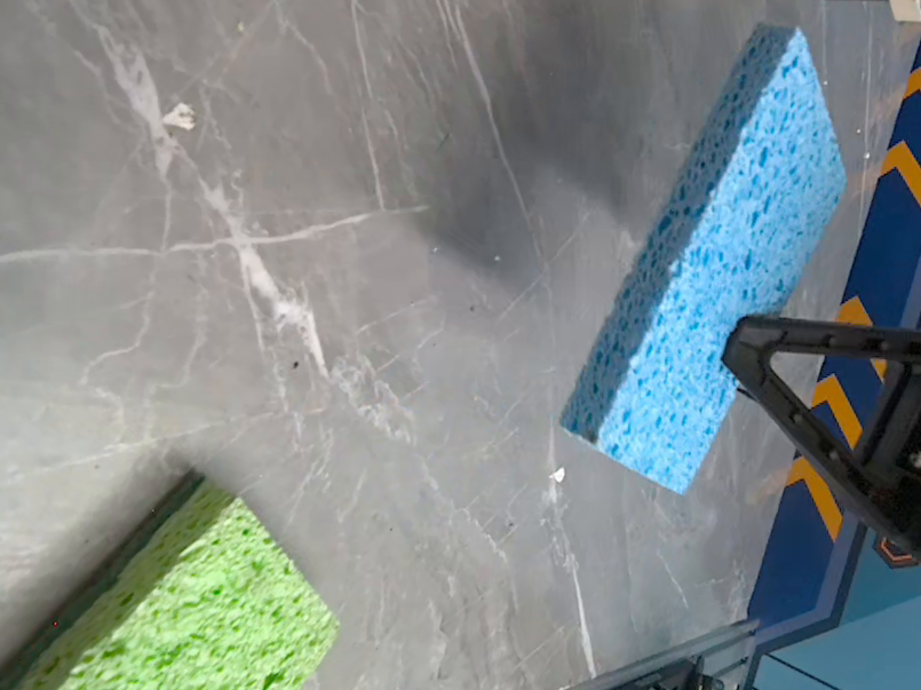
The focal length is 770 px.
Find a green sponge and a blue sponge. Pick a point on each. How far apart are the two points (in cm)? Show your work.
Green sponge: at (169, 666), depth ~ 20.2 cm
Blue sponge: at (756, 193), depth ~ 22.2 cm
Gap across the image ~ 19.9 cm
Depth gap = 22.2 - 20.2 = 2.0 cm
Distance = sqrt(gap across the image**2 + depth gap**2) = sqrt(19.9**2 + 2.0**2) = 20.0 cm
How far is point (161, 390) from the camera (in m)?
0.201
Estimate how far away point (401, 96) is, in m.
0.241
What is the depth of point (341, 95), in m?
0.223
